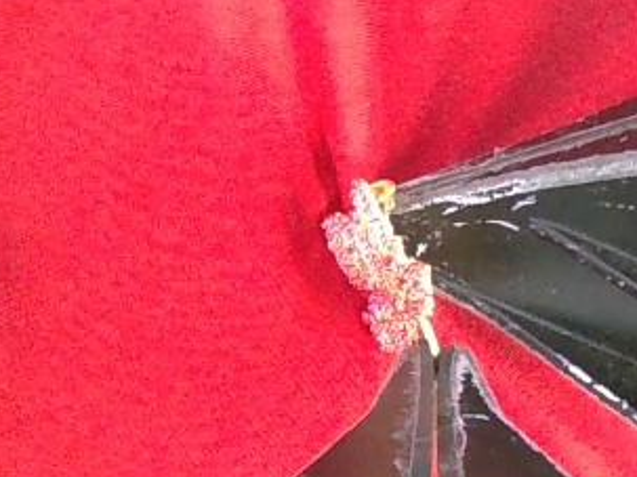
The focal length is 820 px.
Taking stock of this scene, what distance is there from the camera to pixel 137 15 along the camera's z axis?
0.532ft

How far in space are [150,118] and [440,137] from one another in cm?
5.9

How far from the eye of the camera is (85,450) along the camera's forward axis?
162 mm

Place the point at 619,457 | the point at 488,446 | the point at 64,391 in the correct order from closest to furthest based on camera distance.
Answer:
the point at 488,446 < the point at 64,391 < the point at 619,457

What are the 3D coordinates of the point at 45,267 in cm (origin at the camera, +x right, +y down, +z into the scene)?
(-5.0, 0.6, 16.0)

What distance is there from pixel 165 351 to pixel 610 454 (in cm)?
10.8

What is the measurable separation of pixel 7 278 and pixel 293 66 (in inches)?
2.63

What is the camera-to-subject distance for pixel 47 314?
16.0cm

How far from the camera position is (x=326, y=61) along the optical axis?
16.9cm

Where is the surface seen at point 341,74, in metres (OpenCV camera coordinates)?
(0.005, -0.033, 0.170)

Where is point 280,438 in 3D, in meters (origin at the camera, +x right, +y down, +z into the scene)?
(-0.007, 0.041, 0.171)

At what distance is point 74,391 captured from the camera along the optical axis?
0.16 meters

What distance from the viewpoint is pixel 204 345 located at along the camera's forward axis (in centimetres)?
16.7

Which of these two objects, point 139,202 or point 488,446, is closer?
point 488,446

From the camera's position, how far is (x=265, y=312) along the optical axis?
0.17m

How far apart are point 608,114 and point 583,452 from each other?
0.282 ft

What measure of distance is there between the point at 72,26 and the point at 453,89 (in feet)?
0.25

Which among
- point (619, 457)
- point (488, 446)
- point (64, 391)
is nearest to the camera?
point (488, 446)

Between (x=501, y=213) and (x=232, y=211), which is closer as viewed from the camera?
(x=501, y=213)

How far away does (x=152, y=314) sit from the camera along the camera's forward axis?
6.49 inches

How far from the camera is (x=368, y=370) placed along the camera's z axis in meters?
0.17

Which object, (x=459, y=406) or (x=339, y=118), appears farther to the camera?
(x=339, y=118)

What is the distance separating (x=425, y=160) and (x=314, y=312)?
4.0 centimetres
